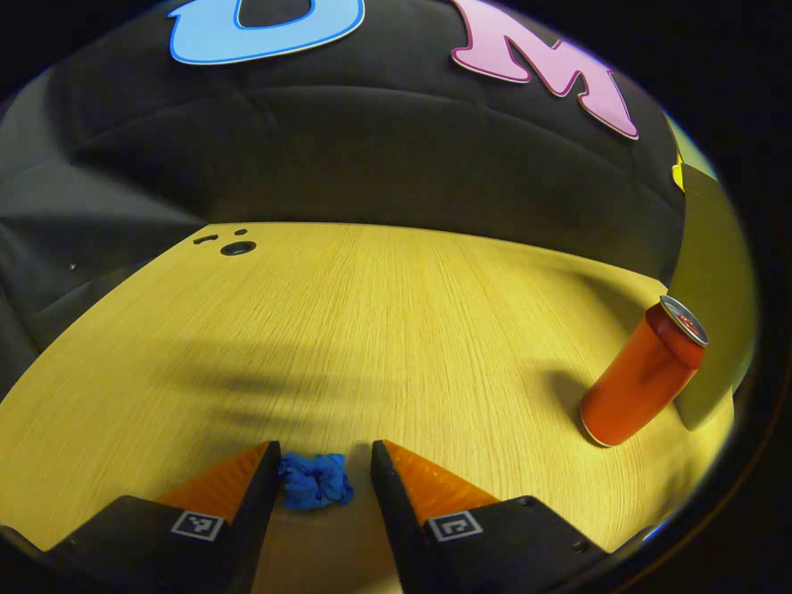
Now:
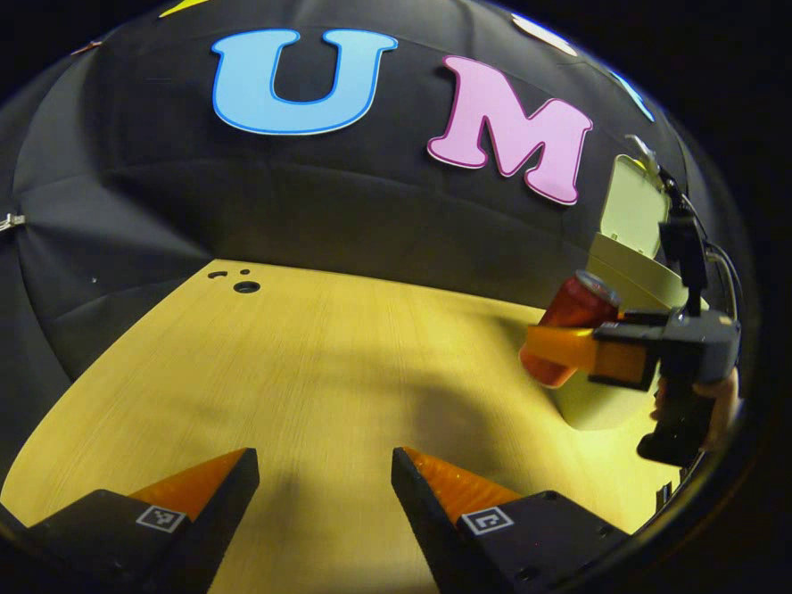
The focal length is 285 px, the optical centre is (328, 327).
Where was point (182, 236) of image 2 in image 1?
[166, 203]
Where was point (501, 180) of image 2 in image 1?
[555, 100]
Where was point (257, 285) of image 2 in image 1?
[252, 245]
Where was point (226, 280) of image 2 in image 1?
[214, 244]
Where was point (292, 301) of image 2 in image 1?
[296, 259]
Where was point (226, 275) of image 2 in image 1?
[217, 238]
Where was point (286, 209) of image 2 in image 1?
[280, 143]
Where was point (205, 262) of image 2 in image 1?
[195, 229]
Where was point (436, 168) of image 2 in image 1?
[471, 79]
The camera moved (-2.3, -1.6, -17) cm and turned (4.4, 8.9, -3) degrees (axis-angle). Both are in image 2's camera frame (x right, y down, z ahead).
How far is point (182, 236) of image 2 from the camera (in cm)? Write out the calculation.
In image 1: (166, 203)
Lens distortion: too large to triangulate
Depth by eye ≈ 54.4 cm
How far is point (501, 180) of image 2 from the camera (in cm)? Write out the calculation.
In image 1: (555, 100)
Lens distortion: too large to triangulate
Depth by eye ≈ 39.6 cm
